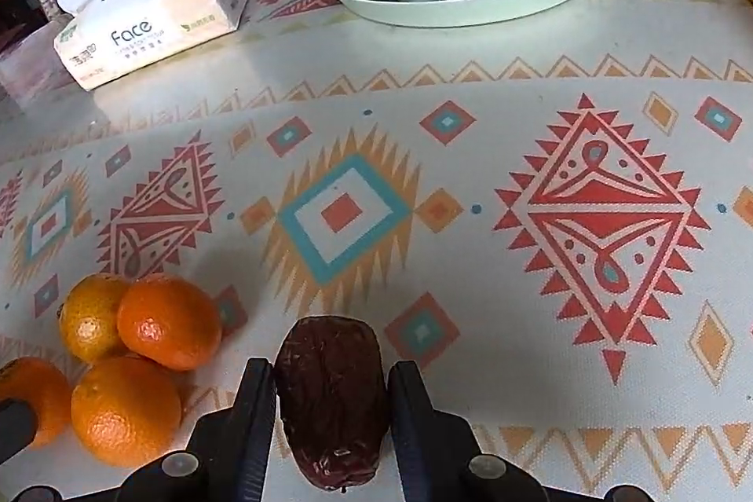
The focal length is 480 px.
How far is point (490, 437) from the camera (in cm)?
11.1
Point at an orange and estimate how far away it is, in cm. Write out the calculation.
Position in the image: (145, 335)
Edges: (153, 360), (188, 281)
Apparent span = sqrt((188 - 153)**2 + (360 - 281)**2) = 86 px
True span ~ 2.6 cm
Depth = focal length * true span / apparent span = 480 * 2.6 / 86 = 14.5 cm
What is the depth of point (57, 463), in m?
0.150
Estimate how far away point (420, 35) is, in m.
0.219
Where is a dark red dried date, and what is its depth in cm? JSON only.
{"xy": [332, 402], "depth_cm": 10.4}
